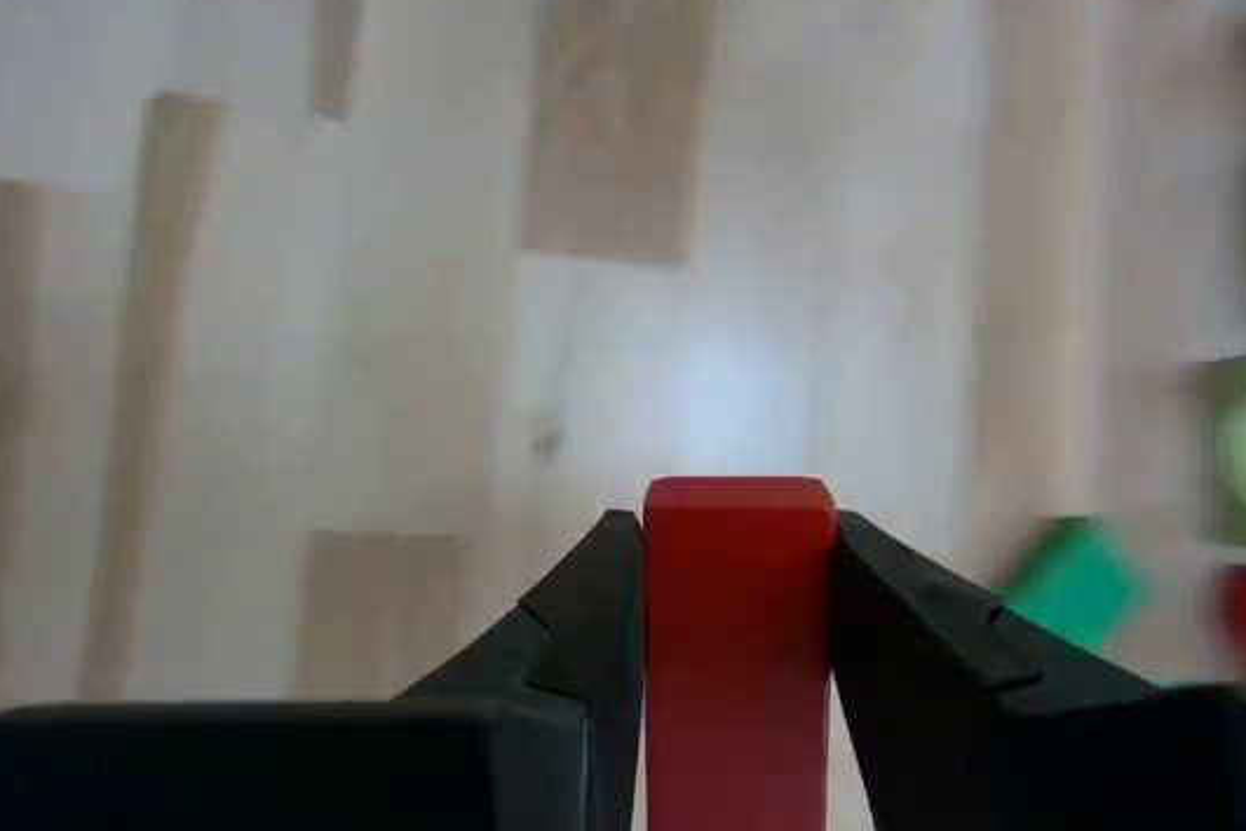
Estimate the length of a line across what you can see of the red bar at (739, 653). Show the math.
Real size ≈ 2.3 cm
Edges: (648, 653), (827, 653)
Size in the image = 827 − 648 = 179 px
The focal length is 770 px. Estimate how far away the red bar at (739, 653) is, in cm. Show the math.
Distance = focal length × real size ÷ size in the image = 770 × 2.3 ÷ 179 = 9.9 cm
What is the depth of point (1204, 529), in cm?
24.3
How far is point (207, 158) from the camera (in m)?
0.178
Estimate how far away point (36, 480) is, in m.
0.165
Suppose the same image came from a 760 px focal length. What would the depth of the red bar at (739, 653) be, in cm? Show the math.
Distance = focal length × real size ÷ size in the image = 760 × 2.3 ÷ 179 = 9.8 cm
